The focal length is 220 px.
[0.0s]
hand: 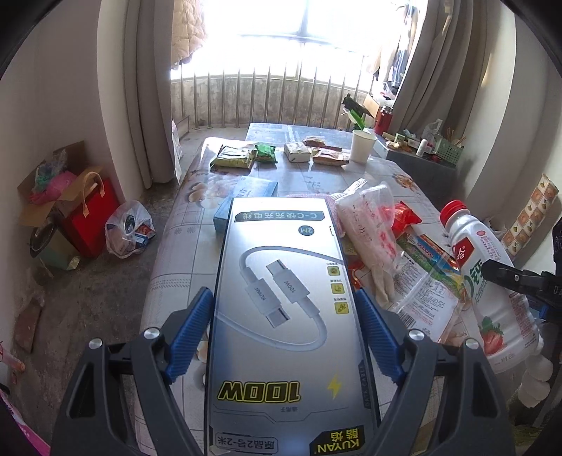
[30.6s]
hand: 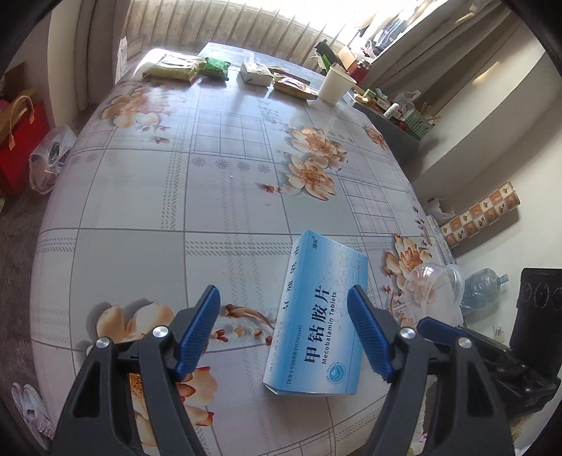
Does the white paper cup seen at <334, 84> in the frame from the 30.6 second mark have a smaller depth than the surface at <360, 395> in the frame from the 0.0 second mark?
Nope
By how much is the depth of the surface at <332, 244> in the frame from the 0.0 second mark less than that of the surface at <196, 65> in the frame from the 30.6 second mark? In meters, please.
0.153 m
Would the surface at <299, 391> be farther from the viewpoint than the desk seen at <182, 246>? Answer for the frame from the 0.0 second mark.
Nope
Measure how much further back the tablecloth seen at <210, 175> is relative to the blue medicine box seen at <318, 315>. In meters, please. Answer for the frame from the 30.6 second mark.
0.055 m
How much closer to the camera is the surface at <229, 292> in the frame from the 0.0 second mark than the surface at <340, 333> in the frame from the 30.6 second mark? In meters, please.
0.046 m
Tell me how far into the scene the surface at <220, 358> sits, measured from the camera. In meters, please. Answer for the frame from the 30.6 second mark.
0.137 m
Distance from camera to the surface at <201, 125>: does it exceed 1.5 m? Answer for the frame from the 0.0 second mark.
Yep
